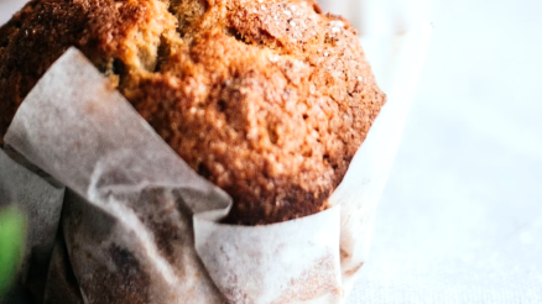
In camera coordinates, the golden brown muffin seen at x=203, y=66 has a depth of 25.5 centimeters.
